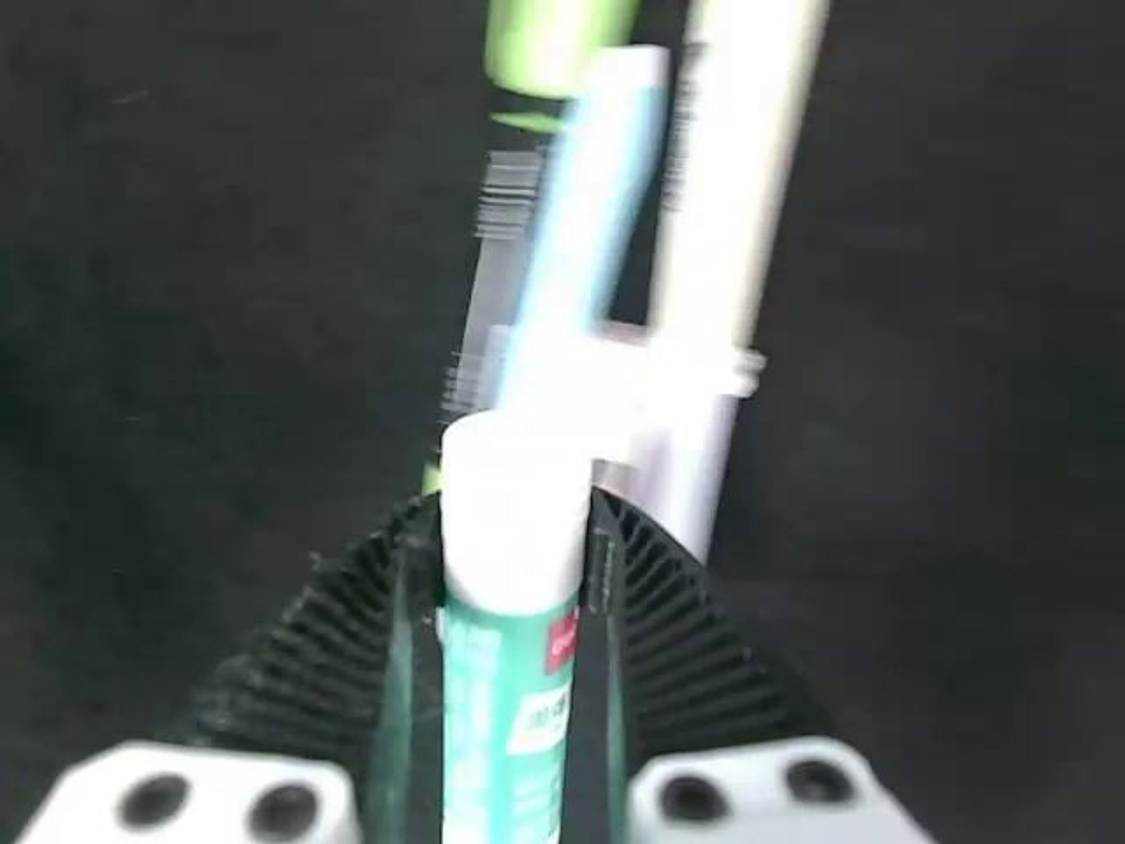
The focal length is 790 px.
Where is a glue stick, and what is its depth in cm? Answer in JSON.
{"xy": [514, 465], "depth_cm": 11.4}
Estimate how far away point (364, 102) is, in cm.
14.0
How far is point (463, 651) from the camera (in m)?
0.126
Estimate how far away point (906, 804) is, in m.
0.220
